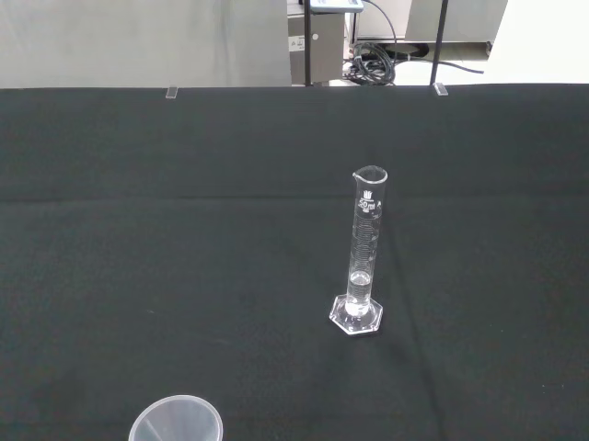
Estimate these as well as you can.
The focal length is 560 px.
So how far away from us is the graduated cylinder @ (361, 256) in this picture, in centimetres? I'd say 56.6 centimetres.
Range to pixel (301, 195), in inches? Estimated at 31.7 inches.
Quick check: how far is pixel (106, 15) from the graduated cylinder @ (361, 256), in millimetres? approx 1128 millimetres
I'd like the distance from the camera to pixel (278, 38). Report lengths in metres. Roughly 1.473 metres.
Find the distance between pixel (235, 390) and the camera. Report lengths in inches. Pixel (235, 390) sits about 22.2 inches away.
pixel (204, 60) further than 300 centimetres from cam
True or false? False
